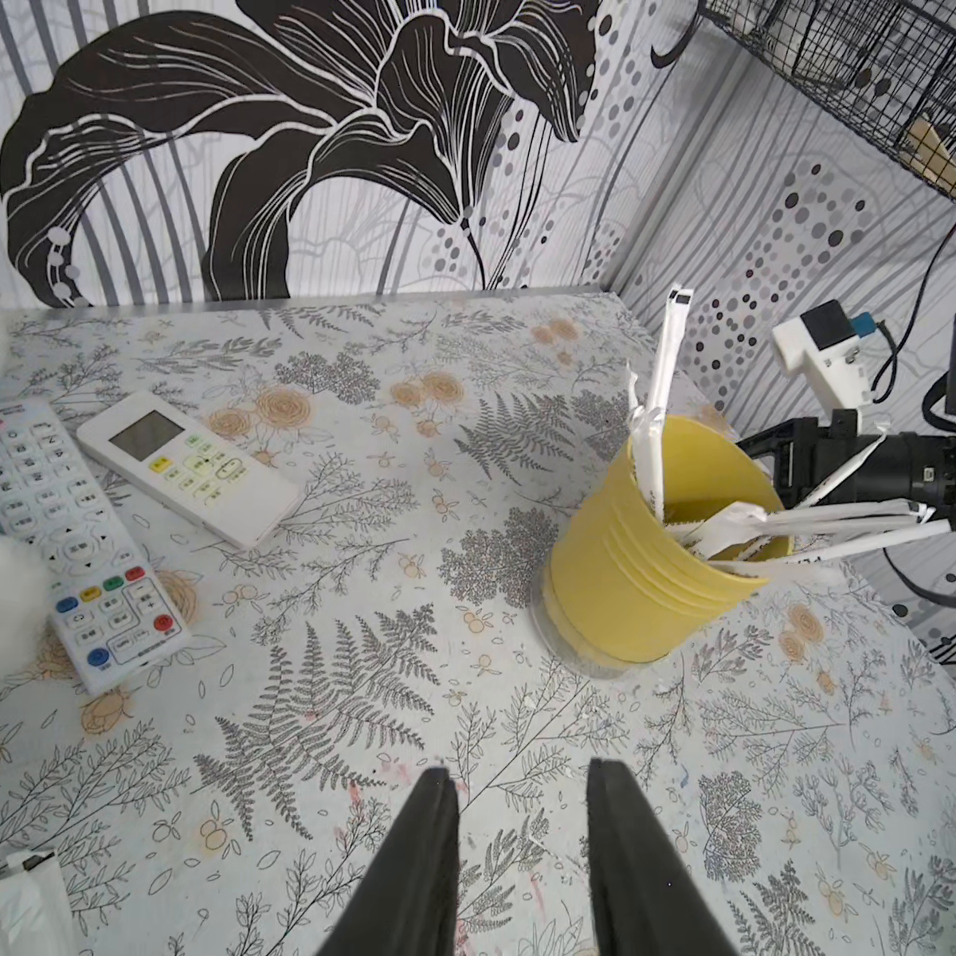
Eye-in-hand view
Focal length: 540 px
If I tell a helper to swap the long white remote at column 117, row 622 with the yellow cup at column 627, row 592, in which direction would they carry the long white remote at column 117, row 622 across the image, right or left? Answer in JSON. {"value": "right"}
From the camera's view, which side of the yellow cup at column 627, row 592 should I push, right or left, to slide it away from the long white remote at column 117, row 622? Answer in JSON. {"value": "left"}
